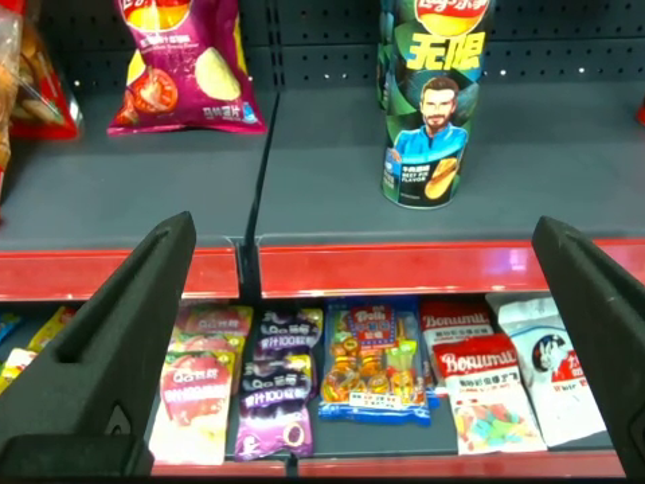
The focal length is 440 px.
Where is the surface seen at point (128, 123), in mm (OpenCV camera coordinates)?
(-201, -122, 457)

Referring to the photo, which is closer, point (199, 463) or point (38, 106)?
point (38, 106)

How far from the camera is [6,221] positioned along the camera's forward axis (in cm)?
36.3

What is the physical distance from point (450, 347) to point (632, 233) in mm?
381

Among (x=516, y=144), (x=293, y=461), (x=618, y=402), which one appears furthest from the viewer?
(x=293, y=461)

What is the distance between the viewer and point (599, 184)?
1.249ft

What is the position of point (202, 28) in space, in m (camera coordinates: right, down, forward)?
(-0.116, -0.204, 0.425)

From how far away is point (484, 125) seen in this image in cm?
46.6

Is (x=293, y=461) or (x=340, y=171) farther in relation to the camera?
(x=293, y=461)

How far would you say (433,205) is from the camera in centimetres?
35.3

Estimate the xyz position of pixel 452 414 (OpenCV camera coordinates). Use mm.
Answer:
(185, 248, 622)

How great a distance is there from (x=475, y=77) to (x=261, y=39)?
304mm

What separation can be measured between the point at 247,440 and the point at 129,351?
0.577m

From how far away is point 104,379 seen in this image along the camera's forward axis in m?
0.074

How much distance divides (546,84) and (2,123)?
59.3 cm

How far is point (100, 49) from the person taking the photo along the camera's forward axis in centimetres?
51.6

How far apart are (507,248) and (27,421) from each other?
318 mm

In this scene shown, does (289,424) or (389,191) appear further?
(289,424)

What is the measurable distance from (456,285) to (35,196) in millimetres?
364

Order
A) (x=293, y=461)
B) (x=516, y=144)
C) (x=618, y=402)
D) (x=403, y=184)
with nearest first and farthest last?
(x=618, y=402) → (x=403, y=184) → (x=516, y=144) → (x=293, y=461)

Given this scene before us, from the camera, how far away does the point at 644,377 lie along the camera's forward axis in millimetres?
79

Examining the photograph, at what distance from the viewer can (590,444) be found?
0.596 metres

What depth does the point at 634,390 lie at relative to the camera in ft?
0.268
